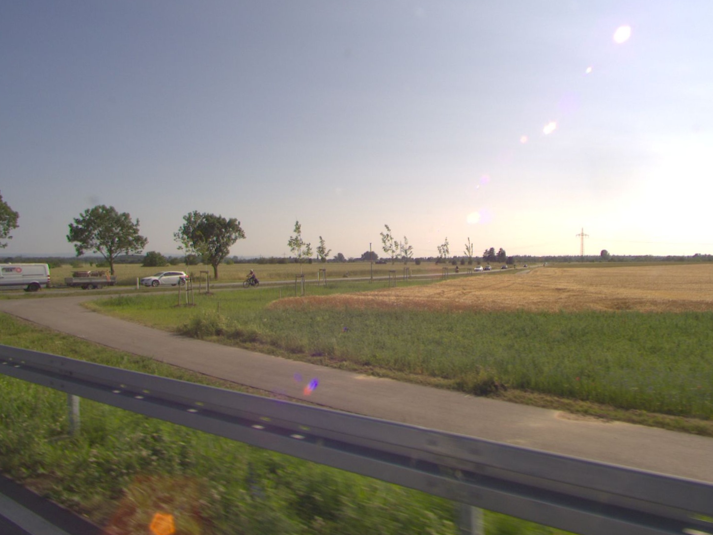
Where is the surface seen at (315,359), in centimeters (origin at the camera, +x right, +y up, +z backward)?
(-128, -287, -1575)

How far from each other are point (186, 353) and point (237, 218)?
58.2m

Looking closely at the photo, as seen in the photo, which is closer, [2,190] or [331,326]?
[331,326]

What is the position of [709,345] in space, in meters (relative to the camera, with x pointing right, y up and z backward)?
(12.54, -2.67, -16.24)

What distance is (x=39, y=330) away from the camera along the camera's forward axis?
20214mm

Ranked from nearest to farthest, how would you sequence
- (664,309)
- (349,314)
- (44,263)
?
1. (349,314)
2. (664,309)
3. (44,263)

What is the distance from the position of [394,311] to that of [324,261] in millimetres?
24756

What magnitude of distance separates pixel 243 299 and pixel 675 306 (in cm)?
2867

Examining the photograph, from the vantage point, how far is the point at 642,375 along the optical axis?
12.3 metres

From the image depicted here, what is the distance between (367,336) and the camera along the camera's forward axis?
18.9 meters

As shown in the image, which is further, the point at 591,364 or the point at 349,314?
the point at 349,314

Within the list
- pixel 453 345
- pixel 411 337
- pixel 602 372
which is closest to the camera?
pixel 602 372

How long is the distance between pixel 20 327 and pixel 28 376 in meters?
18.7

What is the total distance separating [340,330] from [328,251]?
1138 inches

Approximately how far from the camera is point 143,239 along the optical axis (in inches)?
2487

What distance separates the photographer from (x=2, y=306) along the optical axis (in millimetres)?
27219

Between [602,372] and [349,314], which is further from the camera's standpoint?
[349,314]

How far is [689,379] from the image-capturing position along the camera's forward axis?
1112 centimetres

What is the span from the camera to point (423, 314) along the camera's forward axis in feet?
82.9

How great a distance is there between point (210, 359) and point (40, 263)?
35264 millimetres

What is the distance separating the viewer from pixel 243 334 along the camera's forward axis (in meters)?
19.4

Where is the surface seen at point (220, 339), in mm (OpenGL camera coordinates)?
(-5217, -2669, -19096)

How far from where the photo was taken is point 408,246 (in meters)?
60.7
